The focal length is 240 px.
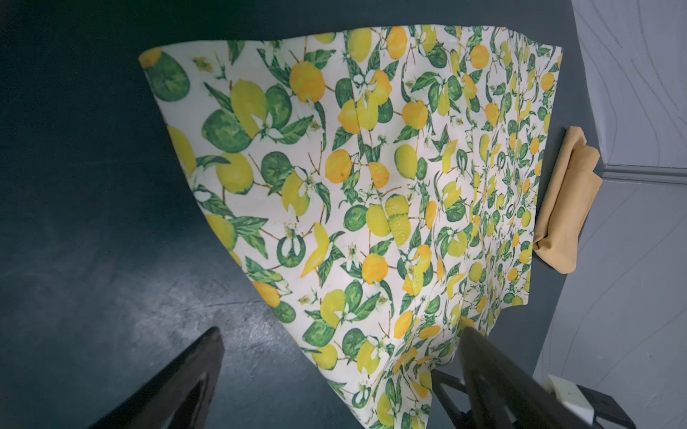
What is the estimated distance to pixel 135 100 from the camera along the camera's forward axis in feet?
0.361

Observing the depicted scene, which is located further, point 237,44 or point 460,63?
point 460,63

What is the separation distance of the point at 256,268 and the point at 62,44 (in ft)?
0.388

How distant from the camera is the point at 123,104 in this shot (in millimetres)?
108

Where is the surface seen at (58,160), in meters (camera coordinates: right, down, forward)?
(-0.118, -0.019, 0.100)

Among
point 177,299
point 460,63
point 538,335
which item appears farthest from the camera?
point 538,335

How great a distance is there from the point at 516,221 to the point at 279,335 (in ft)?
1.095

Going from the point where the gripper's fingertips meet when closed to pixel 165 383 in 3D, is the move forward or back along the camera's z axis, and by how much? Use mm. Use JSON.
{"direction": "back", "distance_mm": 27}

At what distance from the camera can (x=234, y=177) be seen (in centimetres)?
12.4

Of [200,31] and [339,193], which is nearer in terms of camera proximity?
[200,31]

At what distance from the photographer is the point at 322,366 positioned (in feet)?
0.546

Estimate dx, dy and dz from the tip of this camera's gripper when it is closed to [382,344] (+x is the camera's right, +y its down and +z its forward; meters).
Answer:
(0.034, 0.050, 0.099)

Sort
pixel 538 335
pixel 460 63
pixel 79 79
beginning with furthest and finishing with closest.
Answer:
pixel 538 335
pixel 460 63
pixel 79 79

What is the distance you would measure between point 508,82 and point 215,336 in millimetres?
340

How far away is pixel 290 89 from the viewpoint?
13.8 centimetres

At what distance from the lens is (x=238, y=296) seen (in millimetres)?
153

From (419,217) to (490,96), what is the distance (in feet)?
0.497

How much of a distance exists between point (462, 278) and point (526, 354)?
44.5 cm

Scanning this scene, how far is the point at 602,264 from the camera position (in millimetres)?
592

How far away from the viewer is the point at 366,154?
0.561 ft

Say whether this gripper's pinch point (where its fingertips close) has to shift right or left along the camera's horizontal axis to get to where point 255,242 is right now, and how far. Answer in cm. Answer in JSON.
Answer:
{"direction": "left", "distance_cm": 4.5}

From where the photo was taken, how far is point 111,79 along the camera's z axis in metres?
0.105

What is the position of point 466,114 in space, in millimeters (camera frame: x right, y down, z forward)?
(118, -83, 225)

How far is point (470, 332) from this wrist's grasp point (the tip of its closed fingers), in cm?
5.0

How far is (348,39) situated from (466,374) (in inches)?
7.02

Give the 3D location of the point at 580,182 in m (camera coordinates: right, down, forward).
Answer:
(0.397, -0.042, 0.398)

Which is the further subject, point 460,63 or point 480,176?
point 480,176
